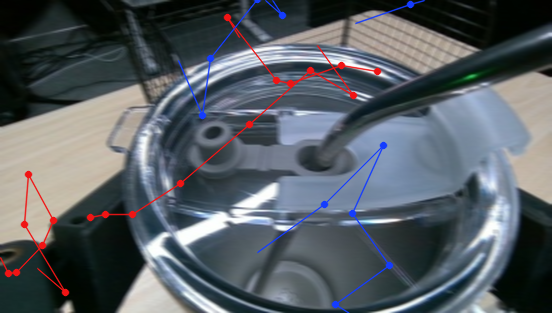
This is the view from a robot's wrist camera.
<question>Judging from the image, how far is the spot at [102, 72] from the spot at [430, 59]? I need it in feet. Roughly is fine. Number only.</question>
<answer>6</answer>
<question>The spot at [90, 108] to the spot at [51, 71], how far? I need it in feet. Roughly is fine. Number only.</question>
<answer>6</answer>
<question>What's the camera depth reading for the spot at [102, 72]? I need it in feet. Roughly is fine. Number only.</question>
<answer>5</answer>
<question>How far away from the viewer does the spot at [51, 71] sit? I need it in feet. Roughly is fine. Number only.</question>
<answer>5</answer>
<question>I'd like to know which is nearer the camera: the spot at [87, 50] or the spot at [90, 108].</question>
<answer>spot at [90, 108]</answer>
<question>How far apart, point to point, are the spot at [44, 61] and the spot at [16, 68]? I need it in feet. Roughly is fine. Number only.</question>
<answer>1</answer>
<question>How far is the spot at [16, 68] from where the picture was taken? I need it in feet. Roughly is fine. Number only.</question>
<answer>5</answer>
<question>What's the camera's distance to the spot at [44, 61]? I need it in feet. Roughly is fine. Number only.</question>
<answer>6</answer>
